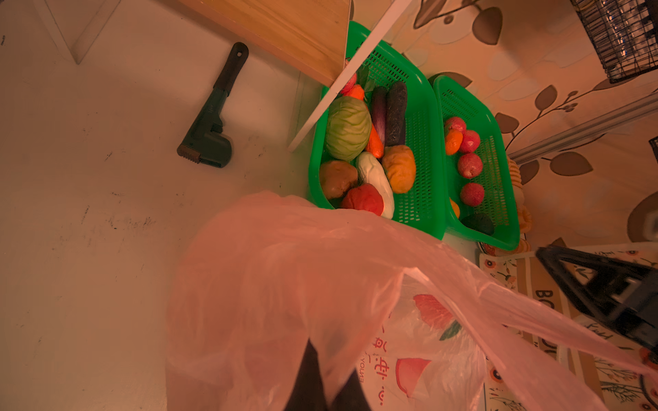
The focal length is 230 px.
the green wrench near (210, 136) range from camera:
31.8 cm.
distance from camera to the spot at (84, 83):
28.3 cm.
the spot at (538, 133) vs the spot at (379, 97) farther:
The spot at (538, 133).
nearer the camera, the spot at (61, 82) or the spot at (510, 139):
The spot at (61, 82).
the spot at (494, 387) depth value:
47.9 cm.
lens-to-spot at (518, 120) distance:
67.2 cm.
